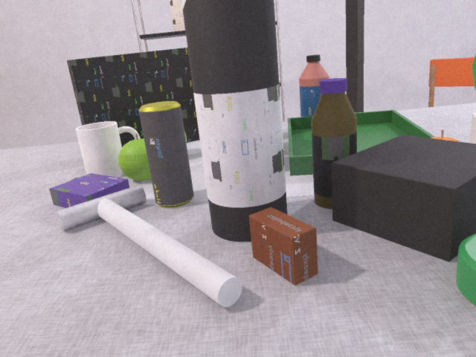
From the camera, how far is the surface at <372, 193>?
38.2 centimeters
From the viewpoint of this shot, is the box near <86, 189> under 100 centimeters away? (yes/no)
yes
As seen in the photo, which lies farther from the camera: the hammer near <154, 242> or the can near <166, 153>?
the can
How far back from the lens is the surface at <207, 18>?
34.0 centimeters
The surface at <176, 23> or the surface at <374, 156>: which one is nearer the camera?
the surface at <374, 156>
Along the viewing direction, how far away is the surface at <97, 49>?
358.9 centimeters
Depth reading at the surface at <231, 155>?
37.8 centimeters
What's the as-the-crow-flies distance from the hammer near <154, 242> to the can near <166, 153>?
14.4 centimeters
